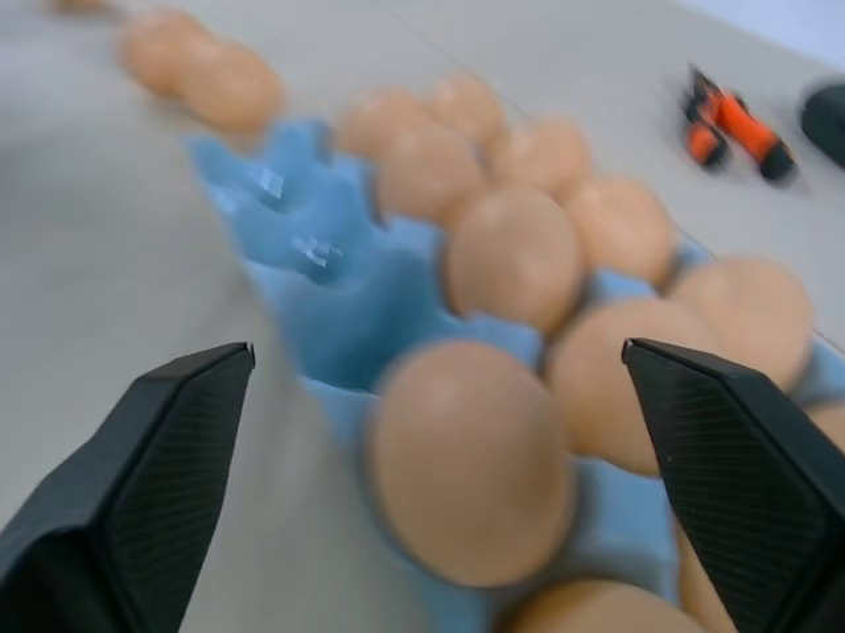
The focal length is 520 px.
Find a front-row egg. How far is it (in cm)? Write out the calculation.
Pixel: (473, 475)
Opposite edges: (431, 348), (509, 583)
Size in the image = √((509 − 431)² + (583 − 348)²) = 248 px
Actual size ≈ 5.1 cm
Depth = focal length × actual size ÷ size in the image = 520 × 5.1 ÷ 248 = 10.7 cm
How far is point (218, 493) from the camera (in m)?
0.082
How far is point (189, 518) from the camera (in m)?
0.071
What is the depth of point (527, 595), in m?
0.106
